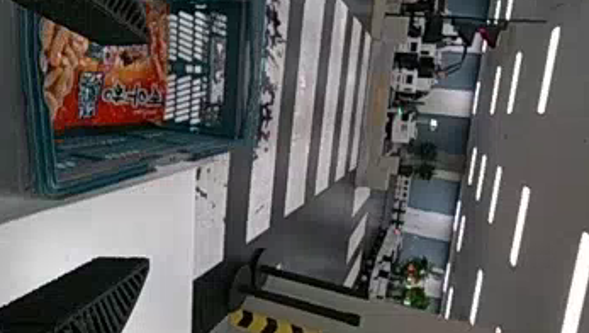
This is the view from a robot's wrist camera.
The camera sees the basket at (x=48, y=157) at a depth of 0.2 meters.
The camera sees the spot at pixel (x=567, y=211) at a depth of 4.1 meters.
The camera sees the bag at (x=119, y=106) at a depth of 0.4 meters.
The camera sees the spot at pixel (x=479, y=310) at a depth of 7.8 meters.
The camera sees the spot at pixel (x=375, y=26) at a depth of 6.1 meters.
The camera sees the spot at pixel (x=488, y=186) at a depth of 9.1 meters.
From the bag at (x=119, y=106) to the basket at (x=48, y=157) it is 0.2 meters.
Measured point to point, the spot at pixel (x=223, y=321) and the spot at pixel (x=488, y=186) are 8.4 meters apart.
